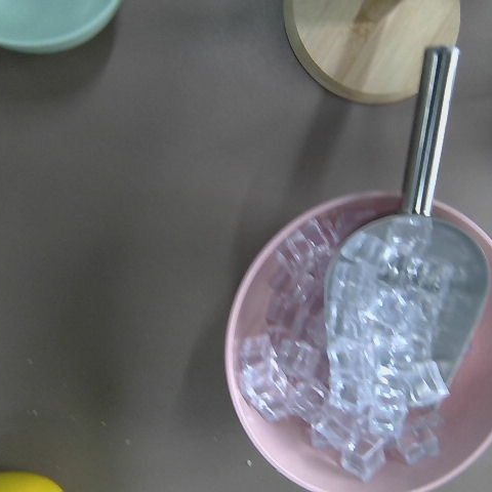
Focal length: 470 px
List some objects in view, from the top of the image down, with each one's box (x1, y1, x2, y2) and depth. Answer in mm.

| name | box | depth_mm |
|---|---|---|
| round wooden base | [284, 0, 460, 104] | 382 |
| metal scoop | [326, 47, 490, 384] | 315 |
| clear plastic ice cube | [386, 215, 433, 255] | 307 |
| clear plastic ice cube | [340, 234, 391, 276] | 303 |
| clear plastic ice cube | [239, 334, 275, 370] | 332 |
| clear plastic ice cube | [276, 338, 321, 379] | 336 |
| clear plastic ice cube | [327, 338, 375, 379] | 307 |
| clear plastic ice cube | [241, 360, 290, 421] | 321 |
| clear plastic ice cube | [407, 360, 449, 407] | 308 |
| clear plastic ice cube | [329, 373, 373, 415] | 310 |
| clear plastic ice cube | [290, 379, 328, 423] | 334 |
| clear plastic ice cube | [370, 384, 408, 439] | 310 |
| clear plastic ice cube | [313, 402, 359, 449] | 320 |
| clear plastic ice cube | [396, 424, 440, 464] | 330 |
| clear plastic ice cube | [340, 435, 385, 482] | 319 |

